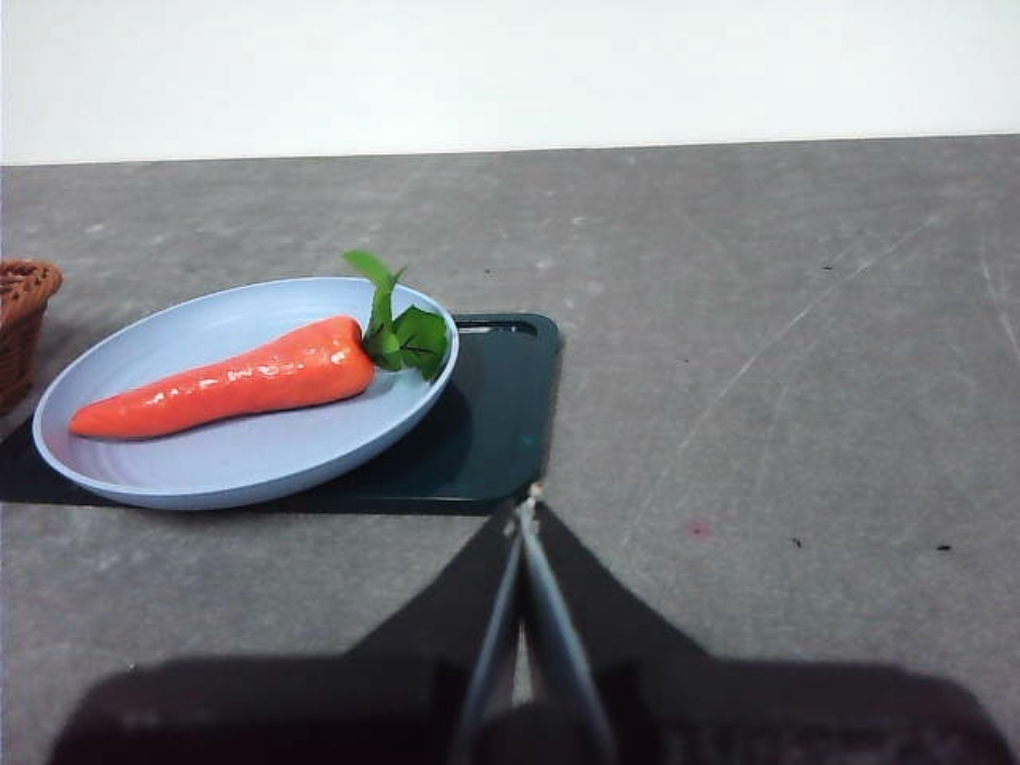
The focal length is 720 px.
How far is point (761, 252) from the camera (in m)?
0.487
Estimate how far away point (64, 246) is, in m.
0.596
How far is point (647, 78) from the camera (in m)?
0.674
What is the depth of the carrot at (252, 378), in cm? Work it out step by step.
True size ≈ 13.6 cm
Edges: (70, 424), (364, 351)
Size in pixels = √((364 − 70)² + (424 − 351)²) = 303 px
Distance from the camera = focal length × true size / size in pixels = 720 × 13.6 / 303 = 32.3 cm
